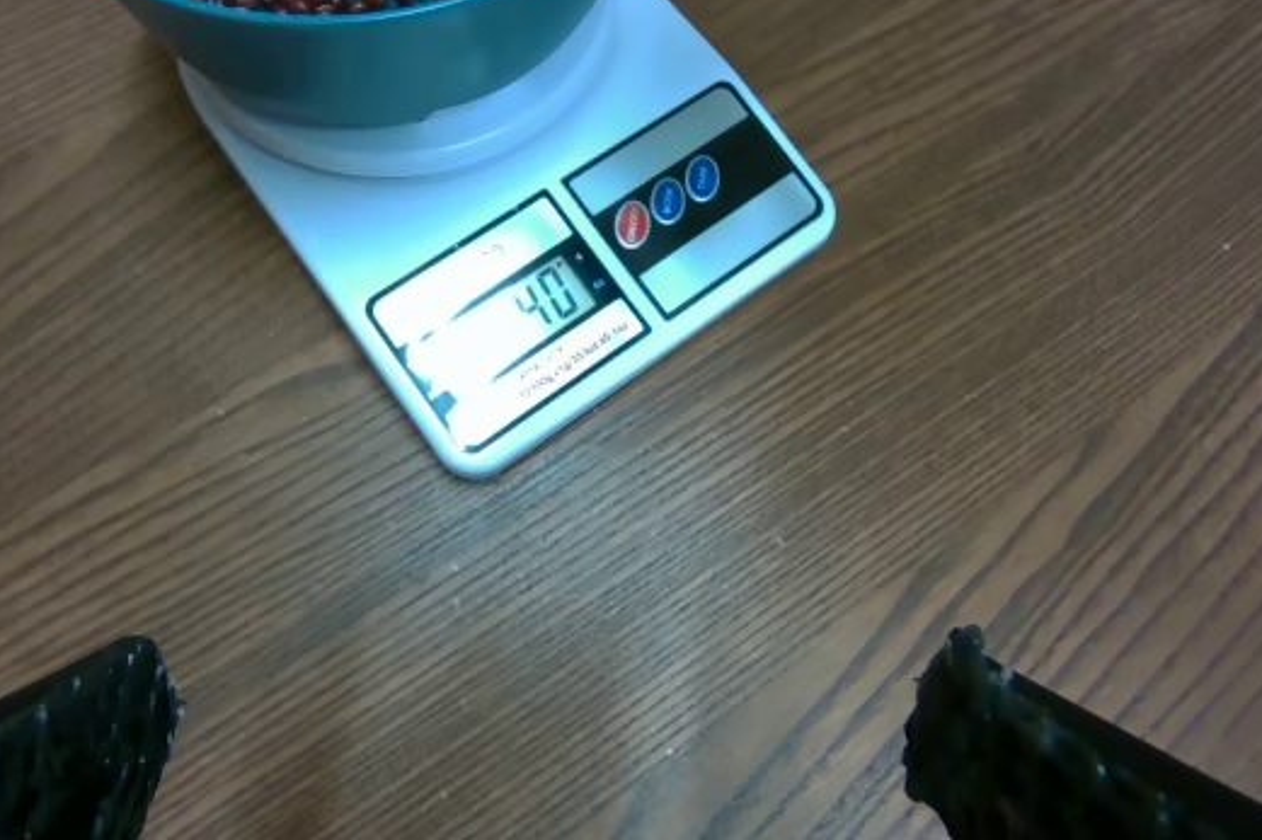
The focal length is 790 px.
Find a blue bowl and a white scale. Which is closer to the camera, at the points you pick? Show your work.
Blue bowl: pixel (342, 68), depth ≈ 18.3 cm
White scale: pixel (531, 233), depth ≈ 24.3 cm
Depths: 18.3 < 24.3
Closer: blue bowl
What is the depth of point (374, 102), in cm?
20.4
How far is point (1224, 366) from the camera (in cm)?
26.1
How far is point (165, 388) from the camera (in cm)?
24.5
